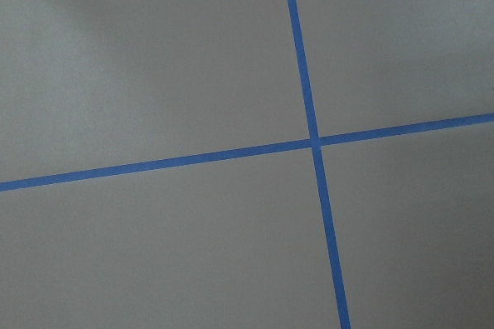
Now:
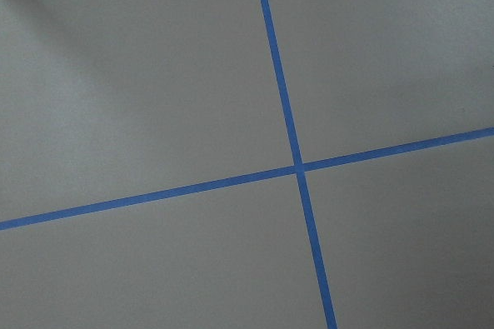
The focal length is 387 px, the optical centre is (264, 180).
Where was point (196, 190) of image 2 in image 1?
[202, 160]
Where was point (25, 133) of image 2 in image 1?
[18, 90]
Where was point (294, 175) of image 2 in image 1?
[309, 149]
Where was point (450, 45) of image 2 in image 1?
[482, 18]
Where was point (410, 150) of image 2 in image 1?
[434, 128]
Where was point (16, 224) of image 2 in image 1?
[5, 187]
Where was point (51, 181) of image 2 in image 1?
[45, 142]
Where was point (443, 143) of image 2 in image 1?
[470, 123]
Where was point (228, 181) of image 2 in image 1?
[238, 152]
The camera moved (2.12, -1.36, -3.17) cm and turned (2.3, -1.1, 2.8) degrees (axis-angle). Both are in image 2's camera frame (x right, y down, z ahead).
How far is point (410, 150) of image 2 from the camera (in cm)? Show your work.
Match in image 1: (434, 128)
Lens distortion: small
Corrected for the turn = (434, 128) rotated by (-2.3, 1.1, -2.8) degrees = (440, 135)
Parallax in x = 440 - 410 = 30 px
Pixels from centre = 440 - 264 = 176 px
Depth = (focal length * move right - pixels from centre * move ahead) / parallax = (387 * 2.12 - 176 * (-3.17)) / 30 = (820.44 - (-557.92)) / 30 = 1378.36 / 30 = 45.9 cm
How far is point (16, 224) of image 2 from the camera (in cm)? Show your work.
Match in image 1: (5, 187)
Lens distortion: small
Corrected for the turn = (5, 187) rotated by (-2.3, 1.1, -2.8) degrees = (16, 215)
Parallax in y = 215 - 224 = -9 px, too small to triangulate
Estimated depth: about 46.9 cm
